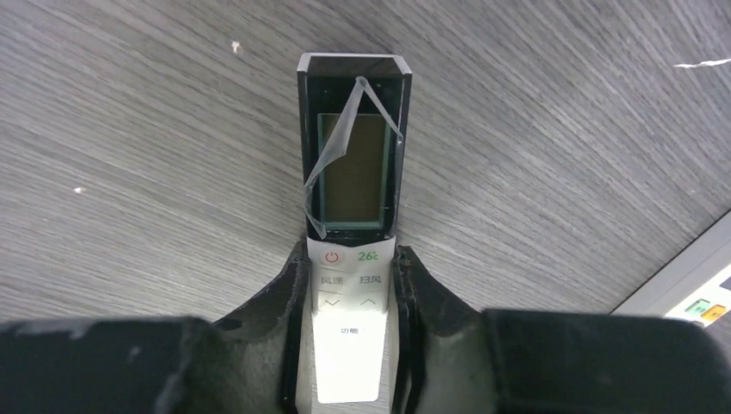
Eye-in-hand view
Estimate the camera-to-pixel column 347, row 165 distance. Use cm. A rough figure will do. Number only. 10
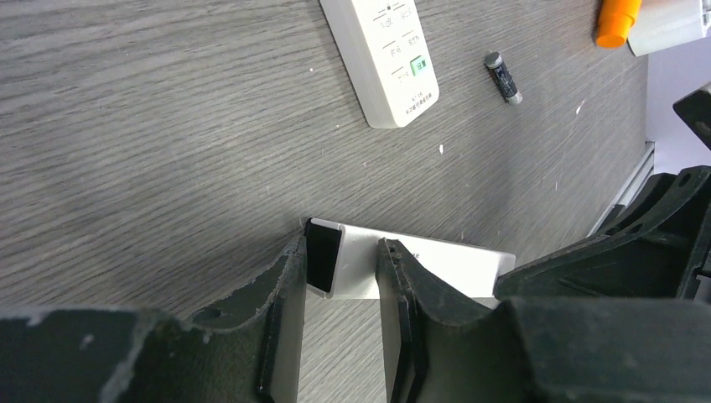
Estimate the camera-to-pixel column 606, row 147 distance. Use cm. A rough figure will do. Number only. 43
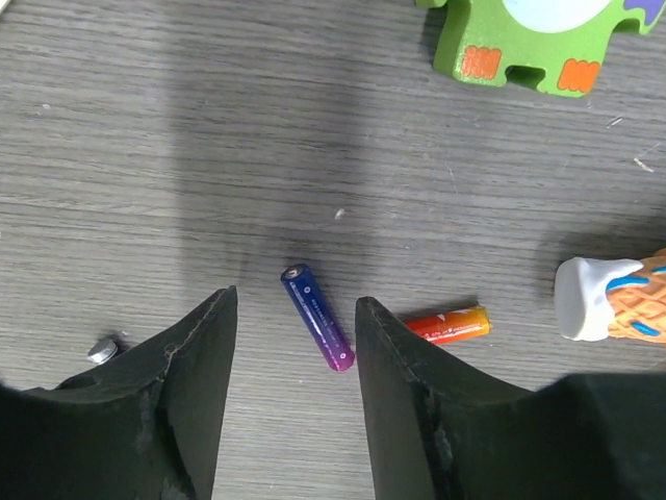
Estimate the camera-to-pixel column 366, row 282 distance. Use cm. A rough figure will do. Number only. 16
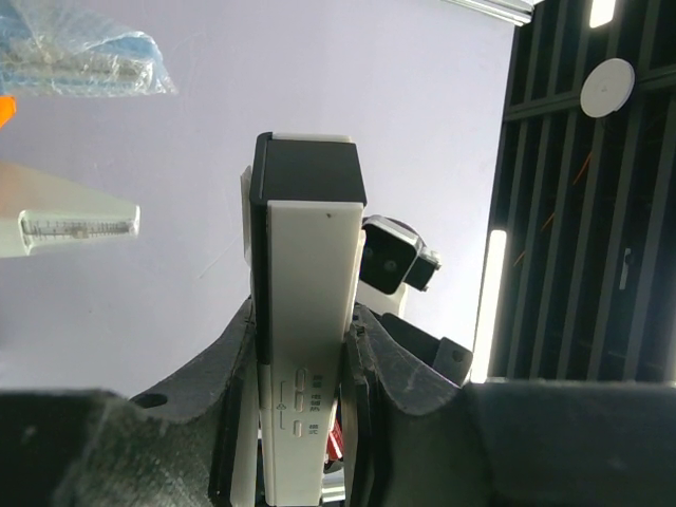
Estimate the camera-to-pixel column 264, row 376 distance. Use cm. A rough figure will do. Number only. 12
